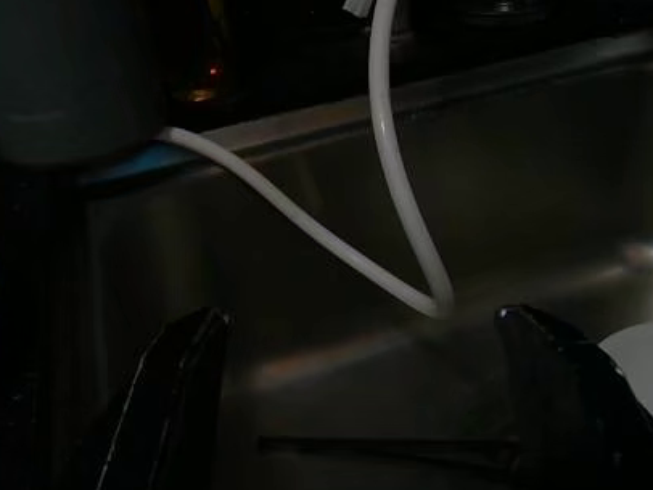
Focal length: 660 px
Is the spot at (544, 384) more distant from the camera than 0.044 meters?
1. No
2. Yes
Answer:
2
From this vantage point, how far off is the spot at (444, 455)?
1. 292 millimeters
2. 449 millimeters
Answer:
2
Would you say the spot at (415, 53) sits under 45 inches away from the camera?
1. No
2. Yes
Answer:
2
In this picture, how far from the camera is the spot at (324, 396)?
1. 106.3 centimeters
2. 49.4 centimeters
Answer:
2
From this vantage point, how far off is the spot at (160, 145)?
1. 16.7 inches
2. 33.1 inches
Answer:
1
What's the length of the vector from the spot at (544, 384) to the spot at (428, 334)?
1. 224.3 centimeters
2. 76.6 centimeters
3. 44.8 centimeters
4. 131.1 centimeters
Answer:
3
